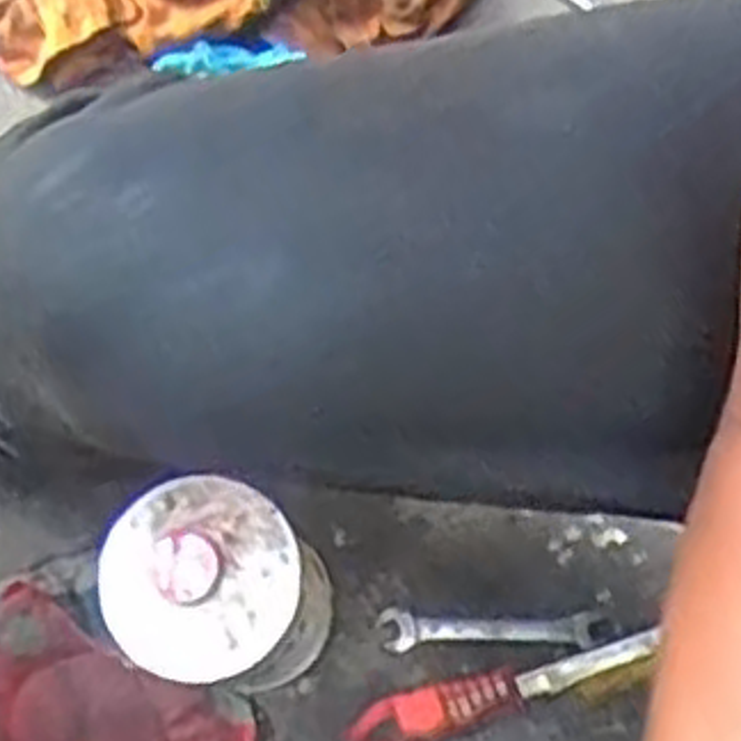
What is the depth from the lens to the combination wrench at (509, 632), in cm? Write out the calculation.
Opposite edges: (378, 631), (611, 631)
Physical size across the line of sight: about 12.8 cm
Size in pixels = 611 - 378 = 233 px
Focal length: about 1350 px
Distance from the camera = focal length * physical size / size in pixels = 1350 * 12.8 / 233 = 74.2 cm
